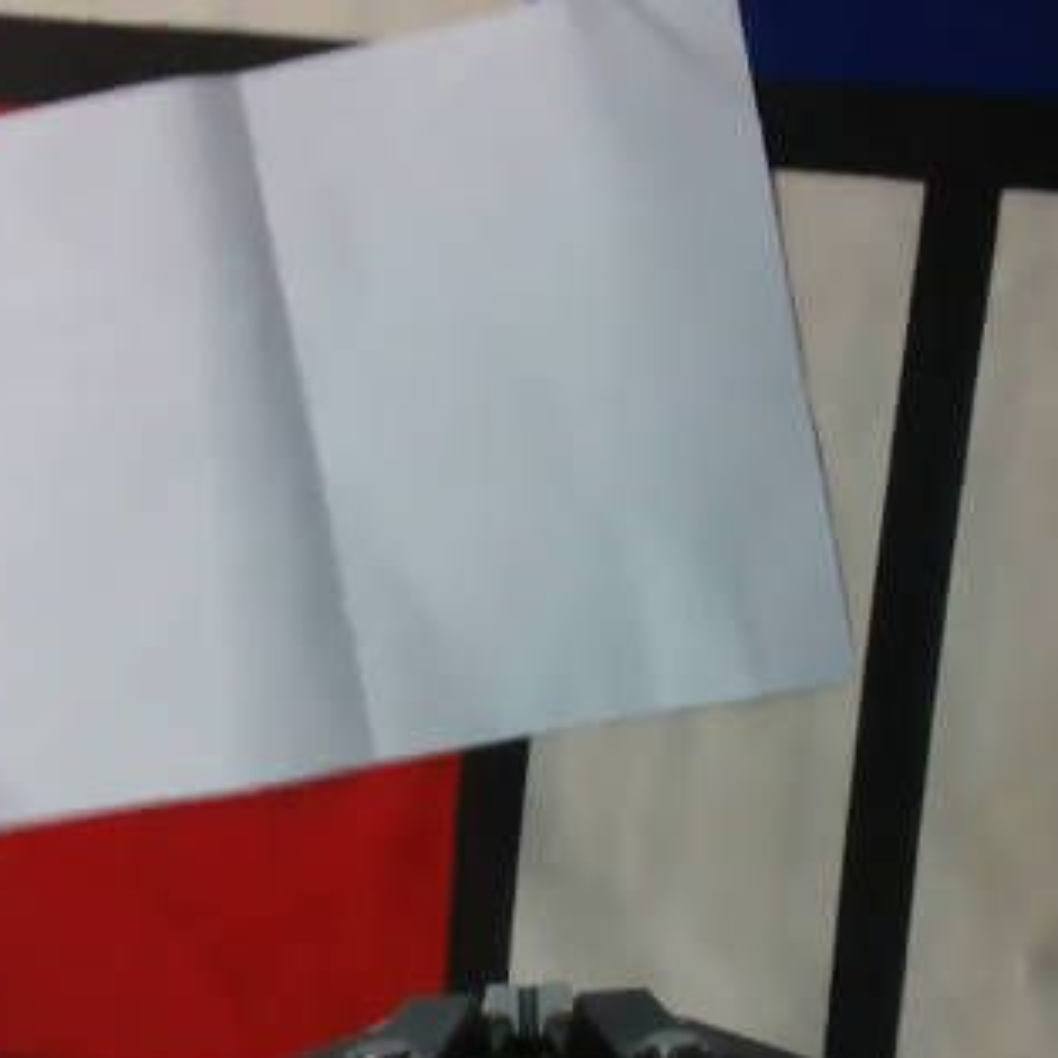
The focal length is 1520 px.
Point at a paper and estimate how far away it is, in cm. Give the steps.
Pixel: (311, 358)
Endpoints: (256, 73), (380, 759)
Apparent size = sqrt((380 - 256)^2 + (759 - 73)^2) = 697 px
Actual size ≈ 19.1 cm
Distance from the camera = focal length * actual size / apparent size = 1520 * 19.1 / 697 = 41.7 cm
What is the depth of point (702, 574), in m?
0.414
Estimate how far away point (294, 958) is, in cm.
43.5
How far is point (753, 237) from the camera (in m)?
0.404
